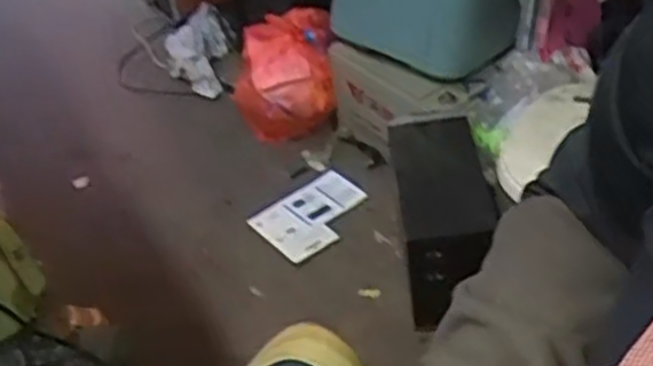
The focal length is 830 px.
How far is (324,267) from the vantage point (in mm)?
1521

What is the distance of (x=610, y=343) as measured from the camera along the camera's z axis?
316 millimetres

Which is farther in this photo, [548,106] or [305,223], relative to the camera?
[305,223]

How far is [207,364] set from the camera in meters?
1.45

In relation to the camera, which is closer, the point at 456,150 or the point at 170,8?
the point at 456,150

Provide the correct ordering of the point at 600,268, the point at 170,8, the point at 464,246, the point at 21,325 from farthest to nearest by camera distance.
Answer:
the point at 170,8, the point at 21,325, the point at 464,246, the point at 600,268

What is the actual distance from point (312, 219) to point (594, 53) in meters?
0.64

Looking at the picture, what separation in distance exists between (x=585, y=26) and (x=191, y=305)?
0.92 meters

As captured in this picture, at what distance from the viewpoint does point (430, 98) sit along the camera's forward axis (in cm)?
151.5

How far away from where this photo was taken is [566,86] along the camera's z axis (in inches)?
54.53

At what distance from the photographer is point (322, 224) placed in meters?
1.59

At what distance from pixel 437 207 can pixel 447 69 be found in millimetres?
355

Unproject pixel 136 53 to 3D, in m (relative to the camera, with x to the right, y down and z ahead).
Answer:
(-0.601, -0.412, 2.654)

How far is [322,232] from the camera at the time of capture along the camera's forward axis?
157.1cm

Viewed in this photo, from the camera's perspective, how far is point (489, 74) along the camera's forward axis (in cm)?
152.9

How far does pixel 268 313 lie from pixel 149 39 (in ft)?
4.58

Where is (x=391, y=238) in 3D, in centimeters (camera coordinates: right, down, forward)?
(12.2, 10.5, 156.8)

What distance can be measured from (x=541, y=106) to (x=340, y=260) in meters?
0.46

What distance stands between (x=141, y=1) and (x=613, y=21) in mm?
1493

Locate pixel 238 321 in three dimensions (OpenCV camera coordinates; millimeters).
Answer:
(-154, 244, 1461)

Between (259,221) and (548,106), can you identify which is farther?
(259,221)

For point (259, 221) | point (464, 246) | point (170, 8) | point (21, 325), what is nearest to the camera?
point (464, 246)

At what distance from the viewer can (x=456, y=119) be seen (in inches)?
56.40
